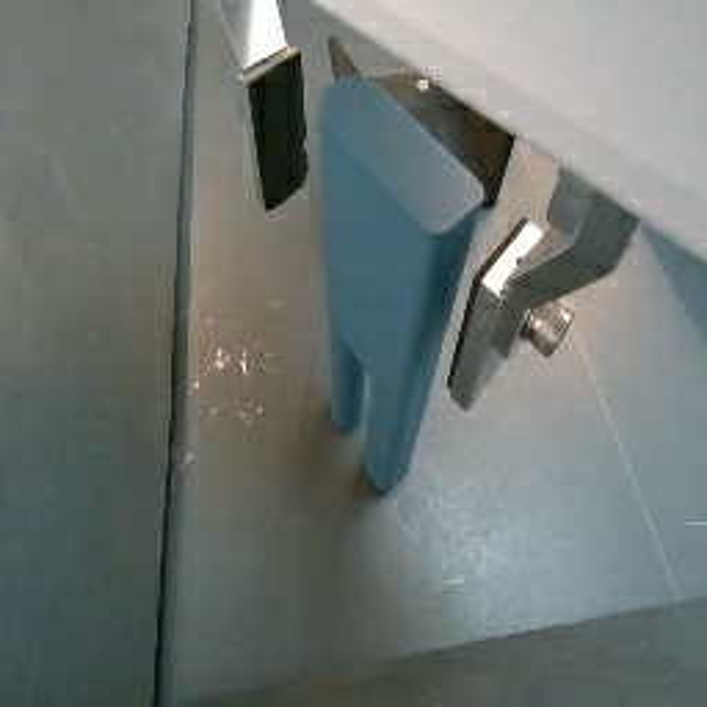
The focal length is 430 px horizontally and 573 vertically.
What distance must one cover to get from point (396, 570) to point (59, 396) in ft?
0.569

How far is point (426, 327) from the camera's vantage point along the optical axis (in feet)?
0.428

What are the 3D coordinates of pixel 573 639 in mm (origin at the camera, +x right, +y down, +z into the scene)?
(104, 99, 196)

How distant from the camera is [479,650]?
198mm

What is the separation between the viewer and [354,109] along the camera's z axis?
4.75 inches

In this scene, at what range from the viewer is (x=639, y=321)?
27.5 centimetres

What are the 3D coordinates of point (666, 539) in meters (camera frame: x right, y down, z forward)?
(0.167, 0.073, 0.222)

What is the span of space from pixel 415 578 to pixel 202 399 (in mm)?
140

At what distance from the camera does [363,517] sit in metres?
0.227

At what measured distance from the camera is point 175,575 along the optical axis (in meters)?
0.215

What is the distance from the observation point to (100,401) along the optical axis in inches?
8.35

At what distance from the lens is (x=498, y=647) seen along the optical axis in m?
0.198

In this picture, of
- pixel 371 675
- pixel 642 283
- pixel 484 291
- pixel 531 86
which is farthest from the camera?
pixel 642 283

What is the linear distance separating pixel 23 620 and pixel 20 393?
7.1cm

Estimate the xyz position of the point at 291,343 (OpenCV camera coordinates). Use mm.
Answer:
(-34, -4, 268)

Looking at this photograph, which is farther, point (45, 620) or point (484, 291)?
point (45, 620)

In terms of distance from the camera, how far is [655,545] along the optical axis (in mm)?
221

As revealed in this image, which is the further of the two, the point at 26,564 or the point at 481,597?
the point at 481,597

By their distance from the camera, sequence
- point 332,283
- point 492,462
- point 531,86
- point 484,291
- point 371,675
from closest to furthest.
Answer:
1. point 531,86
2. point 484,291
3. point 332,283
4. point 371,675
5. point 492,462

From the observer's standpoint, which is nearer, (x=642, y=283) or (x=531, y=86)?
(x=531, y=86)

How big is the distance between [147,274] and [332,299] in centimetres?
14.7

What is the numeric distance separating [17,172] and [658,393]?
37.1 cm

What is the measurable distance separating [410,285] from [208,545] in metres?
0.161
